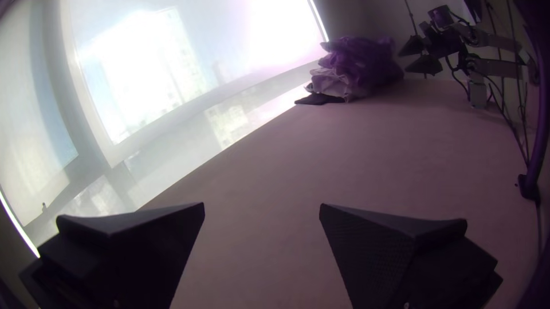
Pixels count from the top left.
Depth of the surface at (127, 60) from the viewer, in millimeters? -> about 483 millimeters
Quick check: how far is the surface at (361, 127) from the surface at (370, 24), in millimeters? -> about 1129 millimeters
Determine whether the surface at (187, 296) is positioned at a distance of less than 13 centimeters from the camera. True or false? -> false
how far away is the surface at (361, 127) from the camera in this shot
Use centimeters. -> about 38 centimeters
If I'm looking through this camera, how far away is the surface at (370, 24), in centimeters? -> about 95 centimeters
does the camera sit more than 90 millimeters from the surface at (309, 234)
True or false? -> true
